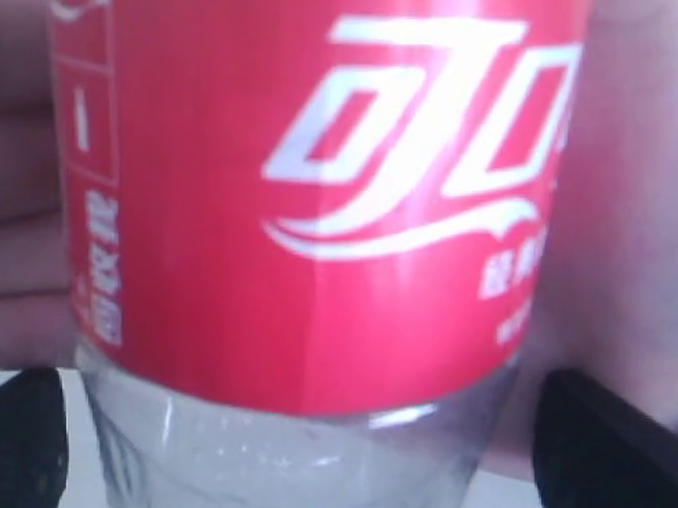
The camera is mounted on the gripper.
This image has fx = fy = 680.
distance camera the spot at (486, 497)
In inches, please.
10.1 in
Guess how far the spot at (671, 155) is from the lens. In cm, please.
9.2 cm
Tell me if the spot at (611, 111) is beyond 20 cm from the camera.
nope
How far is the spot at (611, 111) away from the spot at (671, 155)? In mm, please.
10 mm
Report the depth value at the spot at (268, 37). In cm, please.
6.3 cm
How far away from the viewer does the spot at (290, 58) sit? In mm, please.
64 mm
